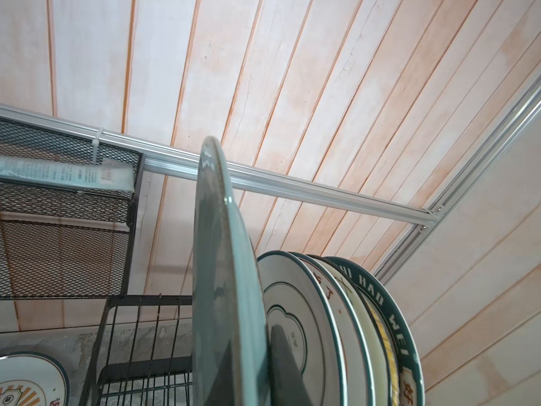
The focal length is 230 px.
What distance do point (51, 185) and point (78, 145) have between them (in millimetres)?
88

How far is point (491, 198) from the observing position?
59.6cm

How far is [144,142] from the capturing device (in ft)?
1.003

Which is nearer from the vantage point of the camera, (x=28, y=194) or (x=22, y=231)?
(x=28, y=194)

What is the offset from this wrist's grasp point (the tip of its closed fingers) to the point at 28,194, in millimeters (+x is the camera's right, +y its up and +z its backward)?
(-216, 61, -104)

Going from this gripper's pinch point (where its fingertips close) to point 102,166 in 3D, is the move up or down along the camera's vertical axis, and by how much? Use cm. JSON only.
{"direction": "up", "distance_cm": 9.2}

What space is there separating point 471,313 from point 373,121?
52.5 centimetres

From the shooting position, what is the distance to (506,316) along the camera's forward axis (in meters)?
0.546

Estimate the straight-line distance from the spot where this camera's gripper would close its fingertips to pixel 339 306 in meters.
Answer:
0.127

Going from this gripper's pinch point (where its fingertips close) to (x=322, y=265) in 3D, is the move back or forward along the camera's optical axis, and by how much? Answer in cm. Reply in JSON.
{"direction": "forward", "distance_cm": 15.1}

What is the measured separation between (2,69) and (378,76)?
52.3 cm

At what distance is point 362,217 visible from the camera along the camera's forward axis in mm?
611

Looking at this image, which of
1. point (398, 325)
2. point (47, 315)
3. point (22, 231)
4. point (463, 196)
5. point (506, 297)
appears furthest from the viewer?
point (463, 196)

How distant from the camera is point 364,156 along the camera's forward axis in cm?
50.5

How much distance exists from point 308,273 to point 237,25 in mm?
305

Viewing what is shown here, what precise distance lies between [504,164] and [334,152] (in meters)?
0.448

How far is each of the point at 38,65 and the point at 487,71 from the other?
74.8 centimetres

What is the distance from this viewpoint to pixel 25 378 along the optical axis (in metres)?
0.333

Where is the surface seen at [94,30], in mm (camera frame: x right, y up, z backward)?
(-201, 184, -252)

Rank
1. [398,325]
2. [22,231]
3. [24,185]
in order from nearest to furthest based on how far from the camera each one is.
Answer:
[24,185]
[398,325]
[22,231]

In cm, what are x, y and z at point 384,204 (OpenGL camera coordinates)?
(26.4, -0.5, -54.8)

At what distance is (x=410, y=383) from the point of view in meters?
0.201

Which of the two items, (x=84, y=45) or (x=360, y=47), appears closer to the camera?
(x=84, y=45)

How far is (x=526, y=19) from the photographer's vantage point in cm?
45.7

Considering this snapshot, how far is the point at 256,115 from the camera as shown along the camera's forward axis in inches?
14.77

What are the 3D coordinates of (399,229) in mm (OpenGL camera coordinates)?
(382, -75, -700)

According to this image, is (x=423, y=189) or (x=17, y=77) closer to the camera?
(x=17, y=77)
